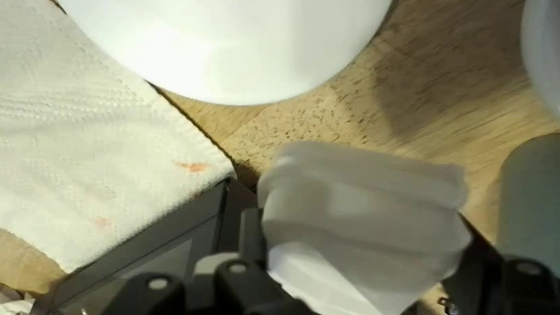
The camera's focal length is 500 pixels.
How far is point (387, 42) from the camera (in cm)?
26.0
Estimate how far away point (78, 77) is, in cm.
32.0
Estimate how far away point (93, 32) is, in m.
0.270
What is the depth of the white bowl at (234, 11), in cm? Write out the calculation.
Physical span ≈ 16.0 cm
Opposite edges: (70, 16), (384, 16)
Apparent span = 384 − 70 = 314 px
Distance from the camera = focal length × physical span / apparent span = 500 × 16.0 / 314 = 25.5 cm
